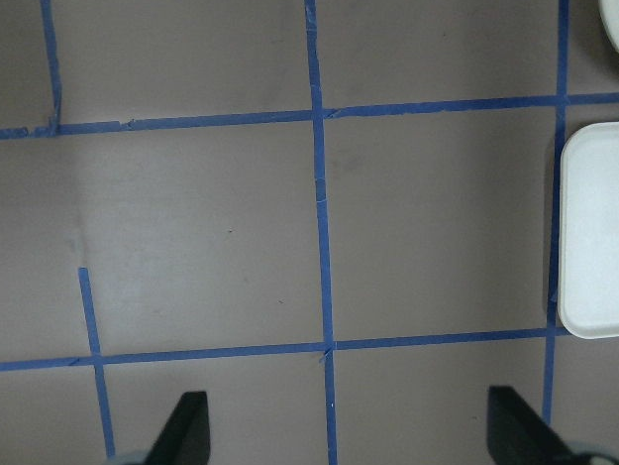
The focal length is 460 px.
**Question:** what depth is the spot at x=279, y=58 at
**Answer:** Around 432 mm

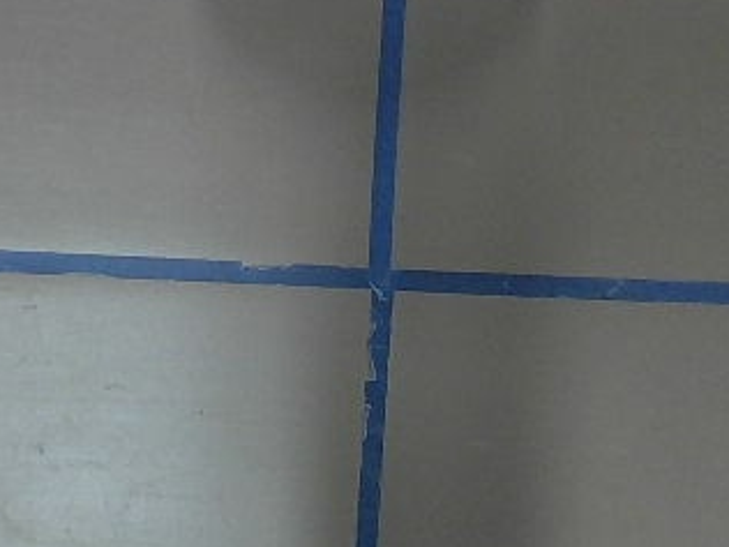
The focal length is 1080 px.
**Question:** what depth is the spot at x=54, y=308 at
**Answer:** Around 471 mm

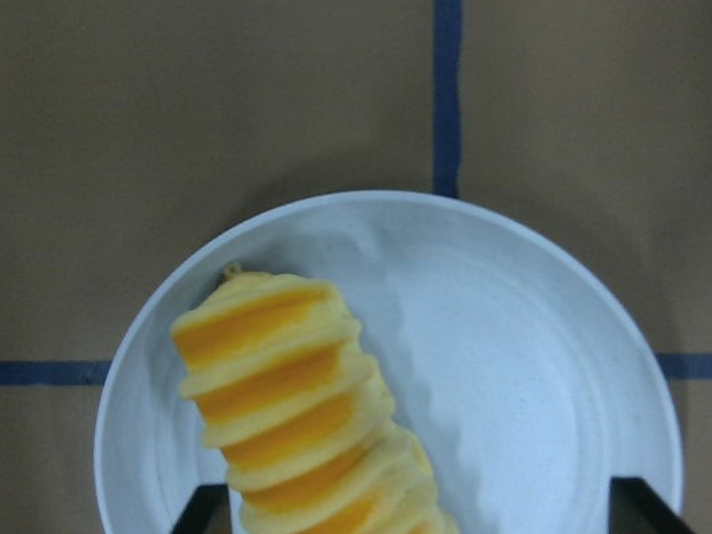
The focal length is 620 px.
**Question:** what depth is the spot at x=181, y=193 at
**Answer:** Around 226 mm

